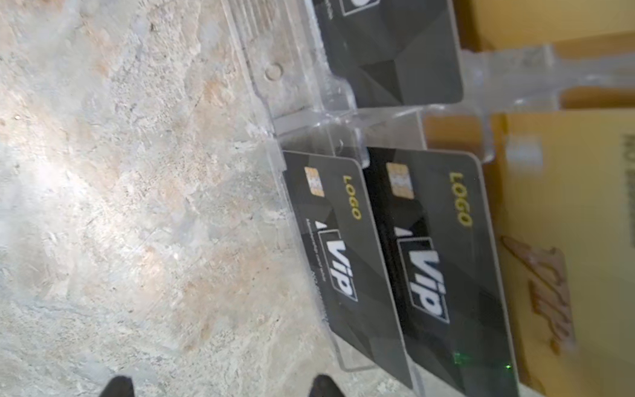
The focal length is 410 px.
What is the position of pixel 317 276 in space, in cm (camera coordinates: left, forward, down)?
(0.3, 20.3, 3.4)

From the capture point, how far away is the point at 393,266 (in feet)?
0.53

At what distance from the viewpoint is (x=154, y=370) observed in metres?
0.22

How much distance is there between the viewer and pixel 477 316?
0.461 ft

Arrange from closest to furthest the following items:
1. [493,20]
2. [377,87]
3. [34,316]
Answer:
1. [493,20]
2. [377,87]
3. [34,316]

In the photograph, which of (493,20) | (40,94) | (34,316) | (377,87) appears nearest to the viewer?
(493,20)

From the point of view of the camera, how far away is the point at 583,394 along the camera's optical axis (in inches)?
5.20

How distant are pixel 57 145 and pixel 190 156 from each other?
66mm

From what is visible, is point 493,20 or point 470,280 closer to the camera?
point 493,20

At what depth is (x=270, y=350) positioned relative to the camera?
0.723 ft

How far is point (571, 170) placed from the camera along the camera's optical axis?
0.11m

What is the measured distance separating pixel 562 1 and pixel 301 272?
0.14m

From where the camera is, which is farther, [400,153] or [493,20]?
[400,153]

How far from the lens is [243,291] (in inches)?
8.20

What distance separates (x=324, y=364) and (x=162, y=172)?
0.13 meters

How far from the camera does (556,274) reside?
0.12 metres

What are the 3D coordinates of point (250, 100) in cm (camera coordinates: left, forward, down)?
(3.1, 18.0, -4.1)

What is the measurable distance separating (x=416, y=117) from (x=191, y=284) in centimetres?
13.3

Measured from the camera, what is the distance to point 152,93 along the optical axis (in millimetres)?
172

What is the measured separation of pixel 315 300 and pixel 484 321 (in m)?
0.09

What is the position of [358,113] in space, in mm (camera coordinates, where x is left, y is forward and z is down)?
(-13, 148, -28)

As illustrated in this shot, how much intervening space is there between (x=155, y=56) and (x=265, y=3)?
5.3 centimetres
